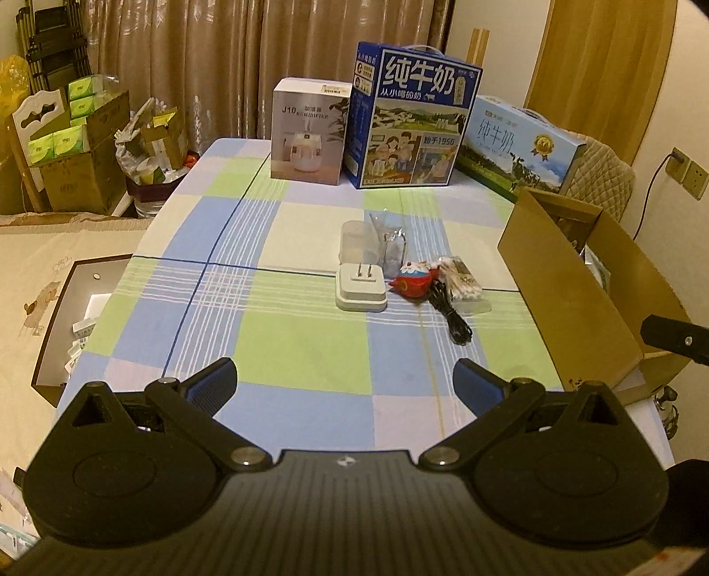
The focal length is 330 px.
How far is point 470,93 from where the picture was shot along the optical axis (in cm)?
54.5

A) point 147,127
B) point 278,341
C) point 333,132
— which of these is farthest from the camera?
point 147,127

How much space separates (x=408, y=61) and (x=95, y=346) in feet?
2.062

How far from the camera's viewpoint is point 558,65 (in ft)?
1.931

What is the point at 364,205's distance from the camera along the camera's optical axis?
593 mm

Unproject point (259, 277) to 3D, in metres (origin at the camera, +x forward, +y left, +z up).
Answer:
(0.433, 0.115, 0.005)

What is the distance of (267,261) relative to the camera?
0.458m

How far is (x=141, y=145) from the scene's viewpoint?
0.961 meters

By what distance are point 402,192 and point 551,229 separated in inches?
12.73

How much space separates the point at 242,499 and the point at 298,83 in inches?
24.84

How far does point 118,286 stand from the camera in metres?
0.382

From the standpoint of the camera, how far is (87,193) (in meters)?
0.882

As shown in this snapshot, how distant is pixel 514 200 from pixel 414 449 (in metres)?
0.631

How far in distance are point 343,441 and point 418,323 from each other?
0.600ft

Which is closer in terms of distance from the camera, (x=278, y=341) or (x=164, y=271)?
(x=278, y=341)

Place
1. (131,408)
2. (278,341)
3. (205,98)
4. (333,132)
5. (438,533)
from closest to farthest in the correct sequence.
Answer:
(438,533), (131,408), (278,341), (333,132), (205,98)

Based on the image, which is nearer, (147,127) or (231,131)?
(147,127)

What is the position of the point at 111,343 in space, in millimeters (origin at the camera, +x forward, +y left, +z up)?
(318, 280, -74)

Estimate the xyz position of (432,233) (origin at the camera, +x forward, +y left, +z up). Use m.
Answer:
(0.558, -0.149, 0.083)

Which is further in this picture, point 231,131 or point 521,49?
point 231,131

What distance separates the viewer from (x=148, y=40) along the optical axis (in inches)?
42.85

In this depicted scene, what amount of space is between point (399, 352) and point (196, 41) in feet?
5.375

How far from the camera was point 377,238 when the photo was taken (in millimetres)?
433
